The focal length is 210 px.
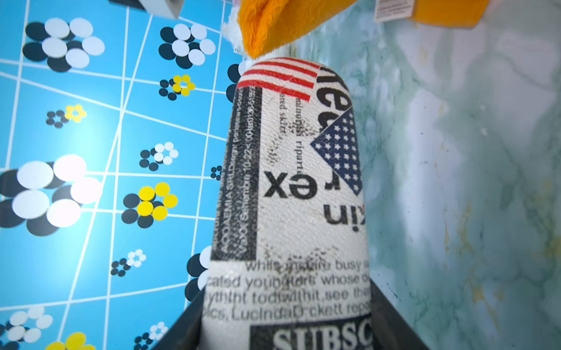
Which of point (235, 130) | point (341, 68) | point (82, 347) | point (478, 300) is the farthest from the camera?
point (82, 347)

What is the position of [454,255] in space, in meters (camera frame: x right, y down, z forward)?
(0.107, 0.046, 0.125)

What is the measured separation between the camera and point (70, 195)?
471 millimetres

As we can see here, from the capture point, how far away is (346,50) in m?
0.232

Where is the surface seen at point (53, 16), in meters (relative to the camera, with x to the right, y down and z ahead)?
(-0.516, -0.337, 0.469)

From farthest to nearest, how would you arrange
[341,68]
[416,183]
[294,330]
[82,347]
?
[82,347] > [341,68] > [416,183] > [294,330]

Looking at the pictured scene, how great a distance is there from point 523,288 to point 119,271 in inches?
25.77

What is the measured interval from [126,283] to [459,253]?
24.97 inches

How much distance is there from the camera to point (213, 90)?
586mm

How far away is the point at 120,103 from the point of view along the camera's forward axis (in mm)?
507

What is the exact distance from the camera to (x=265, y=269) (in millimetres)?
66

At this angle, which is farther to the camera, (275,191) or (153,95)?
(153,95)

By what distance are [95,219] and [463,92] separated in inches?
26.07

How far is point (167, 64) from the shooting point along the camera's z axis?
0.546 meters

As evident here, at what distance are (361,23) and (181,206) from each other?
534 millimetres

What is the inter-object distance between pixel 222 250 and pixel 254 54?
11.8 cm

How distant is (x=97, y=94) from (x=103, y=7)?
8.02 inches

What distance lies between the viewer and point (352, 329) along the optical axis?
0.216 ft

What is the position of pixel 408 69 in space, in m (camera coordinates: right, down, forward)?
(0.101, -0.078, 0.157)

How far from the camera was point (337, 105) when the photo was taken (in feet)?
0.302

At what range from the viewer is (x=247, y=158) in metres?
0.078

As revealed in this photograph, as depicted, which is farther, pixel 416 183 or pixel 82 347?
pixel 82 347

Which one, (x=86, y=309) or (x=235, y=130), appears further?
(x=86, y=309)
